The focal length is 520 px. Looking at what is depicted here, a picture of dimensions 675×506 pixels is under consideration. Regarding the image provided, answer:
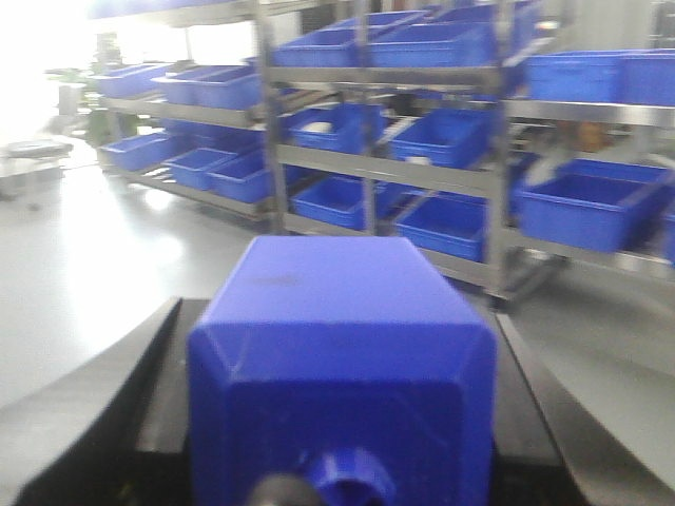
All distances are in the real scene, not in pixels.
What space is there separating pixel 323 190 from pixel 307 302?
2.90 metres

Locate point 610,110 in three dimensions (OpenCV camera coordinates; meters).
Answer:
(0.926, -0.389, 1.693)

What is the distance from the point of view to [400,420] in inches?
2.80

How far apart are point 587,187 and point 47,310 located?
7.792ft

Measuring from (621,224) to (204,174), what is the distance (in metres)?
2.24

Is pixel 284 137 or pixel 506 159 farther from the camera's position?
pixel 284 137

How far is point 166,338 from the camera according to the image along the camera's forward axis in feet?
0.33

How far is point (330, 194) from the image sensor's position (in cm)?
298.8

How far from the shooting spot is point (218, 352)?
0.241ft

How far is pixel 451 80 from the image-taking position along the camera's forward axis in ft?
6.72

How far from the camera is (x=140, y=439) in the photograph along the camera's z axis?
81 millimetres

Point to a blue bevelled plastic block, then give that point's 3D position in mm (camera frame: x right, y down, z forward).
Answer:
[338,358], at (2, 18, 73)

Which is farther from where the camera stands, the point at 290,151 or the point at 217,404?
the point at 290,151

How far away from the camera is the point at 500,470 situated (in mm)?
75

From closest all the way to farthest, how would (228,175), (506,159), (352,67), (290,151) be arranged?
(506,159) < (352,67) < (290,151) < (228,175)

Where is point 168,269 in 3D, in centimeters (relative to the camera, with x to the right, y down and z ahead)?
(-80.3, 20.2, 268.8)

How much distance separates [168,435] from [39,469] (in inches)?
0.87

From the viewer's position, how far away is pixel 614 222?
1.68 meters
